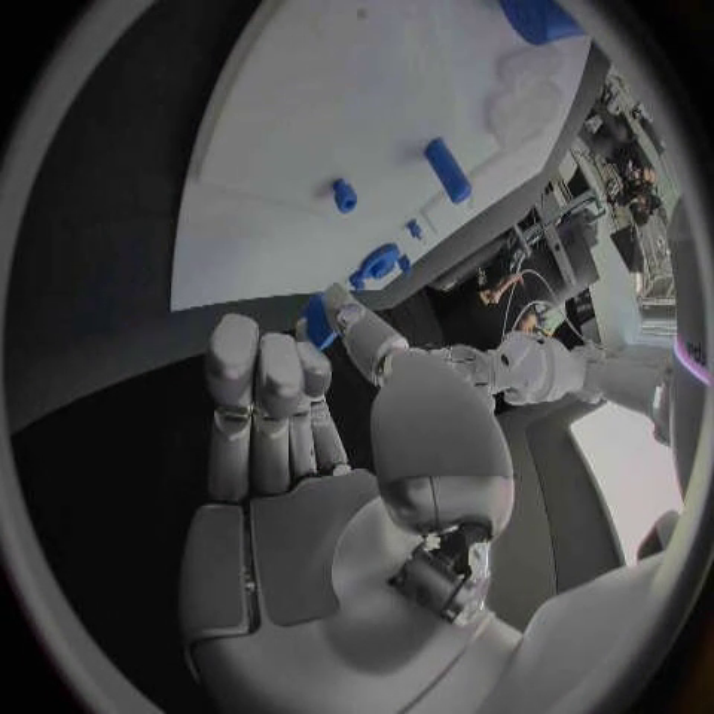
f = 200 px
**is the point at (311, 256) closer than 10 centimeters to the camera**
Nope.

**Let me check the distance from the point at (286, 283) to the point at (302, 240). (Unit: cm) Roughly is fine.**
6 centimeters.

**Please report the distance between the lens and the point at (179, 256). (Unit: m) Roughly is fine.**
0.09 meters.

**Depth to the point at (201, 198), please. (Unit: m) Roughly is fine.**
0.07 meters.

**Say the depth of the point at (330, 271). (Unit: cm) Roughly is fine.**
24 centimeters.

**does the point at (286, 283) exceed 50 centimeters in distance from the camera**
Nope.

